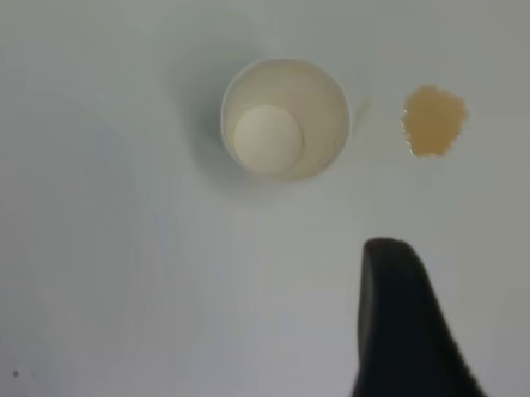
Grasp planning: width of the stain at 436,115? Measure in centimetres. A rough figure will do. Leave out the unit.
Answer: 5
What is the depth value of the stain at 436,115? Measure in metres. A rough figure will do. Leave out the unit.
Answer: 0.63
